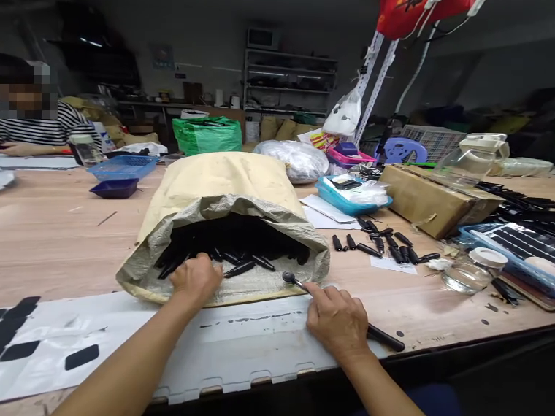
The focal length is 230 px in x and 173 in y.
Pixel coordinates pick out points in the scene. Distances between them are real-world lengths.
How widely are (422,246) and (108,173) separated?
3.776 ft

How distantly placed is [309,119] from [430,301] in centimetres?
382.6

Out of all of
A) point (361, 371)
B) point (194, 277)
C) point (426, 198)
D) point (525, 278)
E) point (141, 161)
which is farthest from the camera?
point (141, 161)

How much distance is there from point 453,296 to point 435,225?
0.284 metres

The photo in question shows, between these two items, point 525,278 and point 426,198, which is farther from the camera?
point 426,198

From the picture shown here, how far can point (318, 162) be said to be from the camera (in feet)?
3.303

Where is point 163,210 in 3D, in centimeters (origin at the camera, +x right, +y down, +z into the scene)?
(-25.1, 0.8, 49.6)

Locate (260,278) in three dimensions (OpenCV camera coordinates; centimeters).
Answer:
(-3.7, 20.2, 49.2)

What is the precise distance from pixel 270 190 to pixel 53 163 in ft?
3.847

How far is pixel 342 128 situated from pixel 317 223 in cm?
85.3

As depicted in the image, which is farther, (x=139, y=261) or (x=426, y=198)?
(x=426, y=198)

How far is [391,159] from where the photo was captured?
5.825 ft

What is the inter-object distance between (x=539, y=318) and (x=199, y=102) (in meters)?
5.160

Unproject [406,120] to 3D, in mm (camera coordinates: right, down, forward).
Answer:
(2413, -2176, 4297)

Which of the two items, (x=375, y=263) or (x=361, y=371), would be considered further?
(x=375, y=263)

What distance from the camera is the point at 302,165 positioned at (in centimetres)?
95.1

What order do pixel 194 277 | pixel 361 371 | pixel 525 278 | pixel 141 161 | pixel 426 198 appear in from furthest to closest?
pixel 141 161 → pixel 426 198 → pixel 525 278 → pixel 194 277 → pixel 361 371

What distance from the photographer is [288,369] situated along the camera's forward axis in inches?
12.92

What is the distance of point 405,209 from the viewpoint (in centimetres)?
80.4

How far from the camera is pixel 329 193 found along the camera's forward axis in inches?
32.97

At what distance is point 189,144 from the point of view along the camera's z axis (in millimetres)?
1263

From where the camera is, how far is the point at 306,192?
96.4 centimetres

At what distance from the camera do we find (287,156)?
0.975 m
